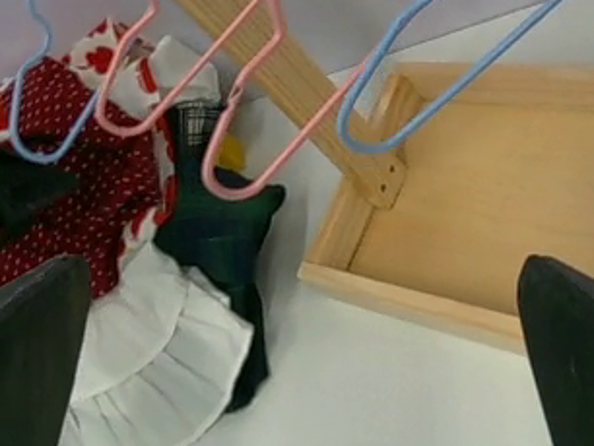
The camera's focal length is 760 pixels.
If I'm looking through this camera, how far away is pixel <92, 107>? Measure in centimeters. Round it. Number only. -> 76
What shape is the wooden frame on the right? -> The part of it in view looks rectangular, with straight sides and a square corner.
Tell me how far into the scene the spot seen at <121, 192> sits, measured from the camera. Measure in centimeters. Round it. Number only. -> 74
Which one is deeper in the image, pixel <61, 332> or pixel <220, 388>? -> pixel <220, 388>
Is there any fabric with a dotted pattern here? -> Yes, there is dark red fabric with small white dots.
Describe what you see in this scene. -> Pink and blue hangers hang across the top of the view, above a pale surface. On the left is a pile of fabric in dark red with white dots, white, and dark green or navy, and on the right is a shallow wooden frame with a wooden post attached. Dark gripper fingers show at the left and right edges.
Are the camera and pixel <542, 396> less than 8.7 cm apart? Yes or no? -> No.
